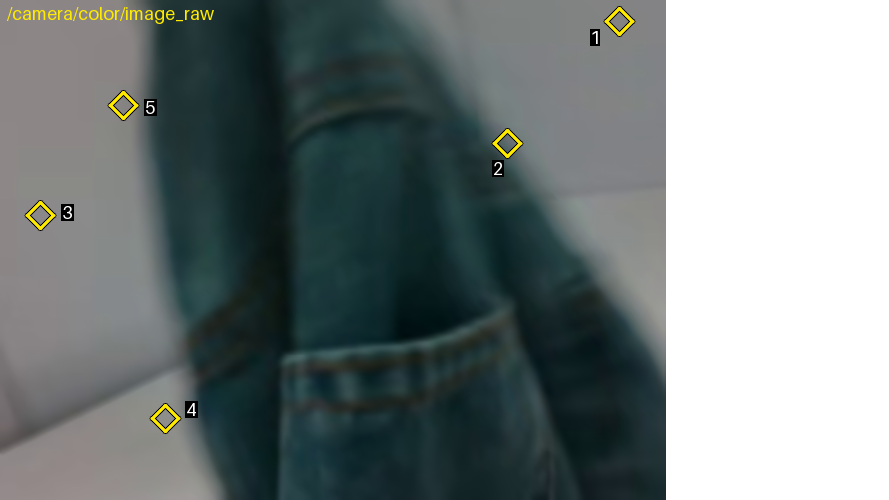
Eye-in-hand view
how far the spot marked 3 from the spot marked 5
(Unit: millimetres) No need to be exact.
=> 127 mm.
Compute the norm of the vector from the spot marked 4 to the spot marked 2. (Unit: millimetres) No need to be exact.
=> 693 mm.
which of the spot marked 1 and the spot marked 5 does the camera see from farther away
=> The spot marked 1.
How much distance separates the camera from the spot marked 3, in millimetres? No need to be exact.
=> 645 mm.
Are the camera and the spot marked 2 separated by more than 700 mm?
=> Yes.
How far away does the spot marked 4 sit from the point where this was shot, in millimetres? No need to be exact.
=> 614 mm.
